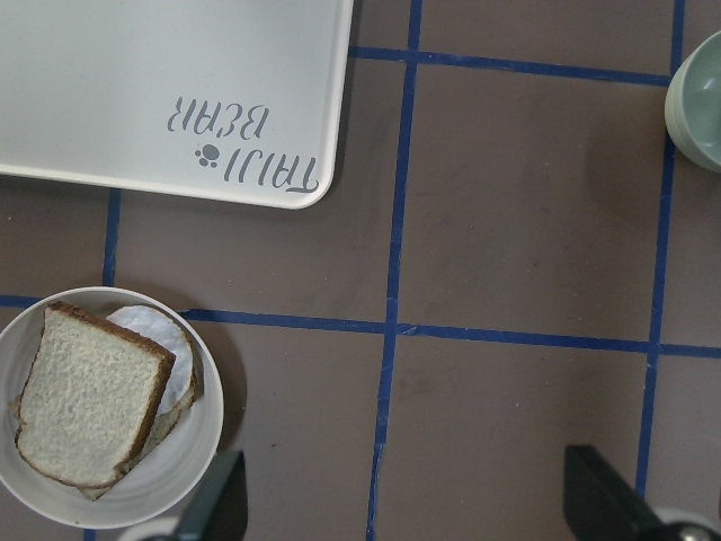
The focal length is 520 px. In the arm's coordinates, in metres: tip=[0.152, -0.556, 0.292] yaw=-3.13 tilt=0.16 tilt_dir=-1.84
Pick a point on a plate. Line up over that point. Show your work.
Plate: pixel (176, 464)
Spot straight below the gripper: (363, 350)
Offset right in the image ≈ -0.161 m
Offset up in the image ≈ -0.092 m
Image right, in the arm's axes = (cos(yaw), sin(yaw)) = (cos(-3.13), sin(-3.13)) = (-1.000, -0.012)
Image up, in the arm's axes = (-sin(yaw), cos(yaw)) = (0.012, -1.000)
Move = offset right × image right + offset up × image up = -0.161 × (-1.000, -0.012) + (-0.092) × (0.012, -1.000) = (0.160, 0.094) m
Goal = tip + move = (0.152, -0.556) + (0.160, 0.094) = (0.312, -0.462) m
Length of the move = √(0.160² + 0.094²) = 0.186 m
Lined up to begin with (within 0.02 m)? 0.186 ≥ 0.02, so no
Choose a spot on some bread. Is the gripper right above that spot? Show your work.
Bread: pixel (98, 377)
Spot straight below the gripper: (363, 350)
Offset right in the image ≈ -0.208 m
Offset up in the image ≈ -0.011 m
Image right, in the arm's axes = (cos(yaw), sin(yaw)) = (cos(-3.13), sin(-3.13)) = (-1.000, -0.012)
Image up, in the arm's axes = (-sin(yaw), cos(yaw)) = (0.012, -1.000)
Move = offset right × image right + offset up × image up = -0.208 × (-1.000, -0.012) + (-0.011) × (0.012, -1.000) = (0.208, 0.013) m
Goal = tip + move = (0.152, -0.556) + (0.208, 0.013) = (0.360, -0.543) m
Length of the move = √(0.208² + 0.013²) = 0.208 m
Lined up (within 0.02 m)? 0.208 ≥ 0.02, so no
